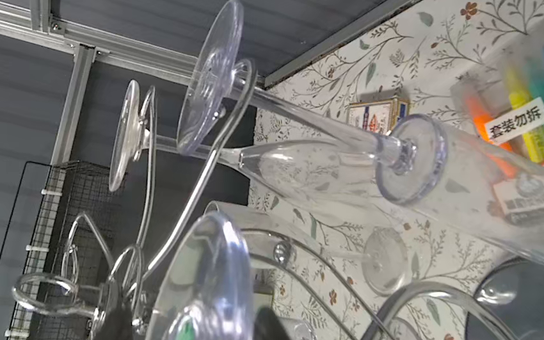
(1) What depth does the camera see the spot at pixel (110, 47) at?
Solution: ~79.5 centimeters
(2) What depth does the camera see the spot at pixel (449, 305) at?
Solution: ~45.9 centimeters
(3) What depth does the camera see the spot at pixel (118, 78) at?
Solution: ~82.2 centimeters
(4) What depth does the camera see the spot at pixel (56, 267) at?
Solution: ~72.8 centimeters
(5) What depth does the camera see the spot at pixel (184, 0) at?
Solution: ~65.1 centimeters
(6) What depth does the camera see the spot at pixel (374, 97) at?
Solution: ~58.6 centimeters
(7) What is the depth value of the spot at pixel (377, 116)?
Solution: ~54.3 centimeters
